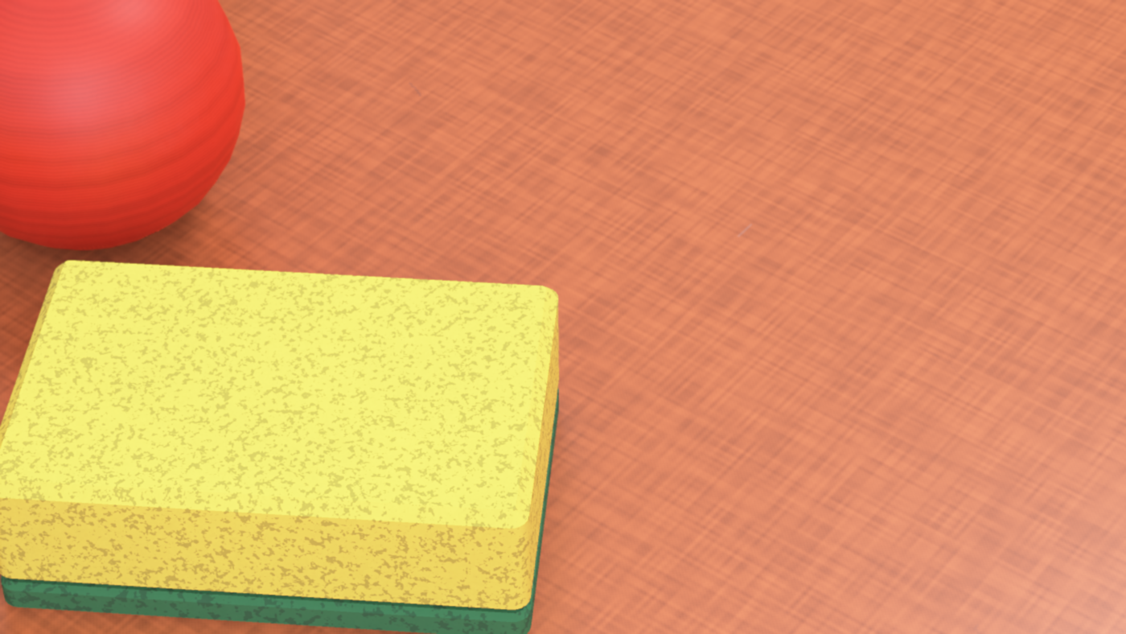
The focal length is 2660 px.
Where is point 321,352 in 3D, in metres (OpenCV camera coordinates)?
(-0.040, 0.006, 0.437)

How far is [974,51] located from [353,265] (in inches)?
5.50

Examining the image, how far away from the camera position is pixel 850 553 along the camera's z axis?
1.451 feet

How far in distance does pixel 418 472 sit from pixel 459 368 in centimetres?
2.4

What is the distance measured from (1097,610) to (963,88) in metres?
0.139

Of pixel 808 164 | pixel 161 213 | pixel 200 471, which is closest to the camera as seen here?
pixel 200 471

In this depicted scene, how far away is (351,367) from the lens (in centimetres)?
43.4

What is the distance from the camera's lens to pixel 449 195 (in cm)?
51.2

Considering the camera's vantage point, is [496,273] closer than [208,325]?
No

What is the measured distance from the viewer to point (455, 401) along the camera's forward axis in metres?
0.428

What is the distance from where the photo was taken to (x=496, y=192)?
1.681 feet

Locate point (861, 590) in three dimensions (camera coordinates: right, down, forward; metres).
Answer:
(0.049, 0.045, 0.436)

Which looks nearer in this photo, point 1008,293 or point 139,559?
point 139,559

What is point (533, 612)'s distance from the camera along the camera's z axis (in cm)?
43.3

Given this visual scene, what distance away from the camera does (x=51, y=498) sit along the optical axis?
1.362ft

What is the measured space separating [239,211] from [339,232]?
0.020m

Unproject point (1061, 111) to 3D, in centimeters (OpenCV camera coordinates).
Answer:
(9.9, -4.1, 53.0)

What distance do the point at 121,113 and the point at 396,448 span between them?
0.088m

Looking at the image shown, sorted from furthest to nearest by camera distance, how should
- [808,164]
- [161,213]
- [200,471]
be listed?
[808,164] > [161,213] > [200,471]

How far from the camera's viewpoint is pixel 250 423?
425 mm

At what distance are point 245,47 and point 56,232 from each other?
0.277ft

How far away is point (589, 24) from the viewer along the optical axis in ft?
1.813

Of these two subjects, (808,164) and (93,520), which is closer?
(93,520)
